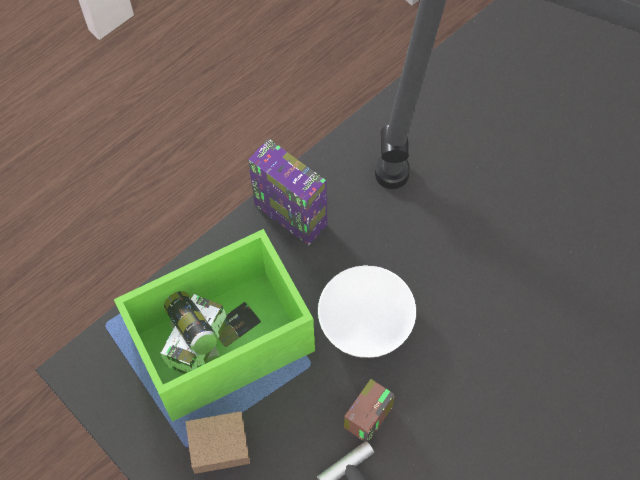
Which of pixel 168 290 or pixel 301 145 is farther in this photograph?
pixel 301 145

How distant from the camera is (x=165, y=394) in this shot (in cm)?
200.8

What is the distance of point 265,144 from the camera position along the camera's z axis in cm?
217.8

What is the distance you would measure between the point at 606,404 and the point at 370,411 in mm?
451

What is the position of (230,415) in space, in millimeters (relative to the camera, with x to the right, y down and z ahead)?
(-163, 320, 2102)

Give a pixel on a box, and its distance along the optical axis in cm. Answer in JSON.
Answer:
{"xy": [217, 442], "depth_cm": 208.1}

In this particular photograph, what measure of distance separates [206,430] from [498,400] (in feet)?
1.792

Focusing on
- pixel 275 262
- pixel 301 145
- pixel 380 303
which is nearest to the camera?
pixel 275 262

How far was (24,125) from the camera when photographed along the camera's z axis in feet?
11.079

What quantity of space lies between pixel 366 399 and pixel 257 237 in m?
0.356

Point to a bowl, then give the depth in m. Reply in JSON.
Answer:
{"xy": [367, 311], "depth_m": 2.232}

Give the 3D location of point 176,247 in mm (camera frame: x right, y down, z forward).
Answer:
(-399, 21, 3202)

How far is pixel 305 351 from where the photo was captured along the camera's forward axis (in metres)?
2.178

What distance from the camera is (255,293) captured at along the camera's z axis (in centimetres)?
225.1

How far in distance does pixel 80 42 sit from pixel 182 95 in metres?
0.373

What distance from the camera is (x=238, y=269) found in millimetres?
2190

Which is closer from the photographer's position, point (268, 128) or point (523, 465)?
point (523, 465)

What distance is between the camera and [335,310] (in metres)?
2.224

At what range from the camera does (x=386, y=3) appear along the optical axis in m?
3.542
